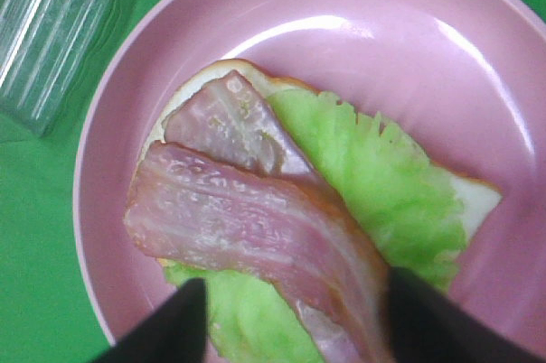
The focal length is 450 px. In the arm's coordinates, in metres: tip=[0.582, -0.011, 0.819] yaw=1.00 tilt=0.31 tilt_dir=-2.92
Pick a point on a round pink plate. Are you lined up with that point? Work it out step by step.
Round pink plate: pixel (458, 64)
Where the gripper would land: (315, 255)
Offset right in the image ≈ 0.049 m
Offset up in the image ≈ 0.071 m
Image right, in the arm's axes = (cos(yaw), sin(yaw)) = (cos(1.00), sin(1.00)) = (0.540, 0.841)
Image up, in the arm's axes = (-sin(yaw), cos(yaw)) = (-0.841, 0.540)
Move = offset right · image right + offset up · image up = 0.049 · (0.540, 0.841) + 0.071 · (-0.841, 0.540) = (-0.033, 0.080) m
New position = tip + move = (0.582, -0.011) + (-0.033, 0.080) = (0.549, 0.069) m
Length of the move = √((-0.033)² + 0.080²) = 0.087 m
Lined up (within 0.02 m)? 0.087 ≥ 0.02, so no
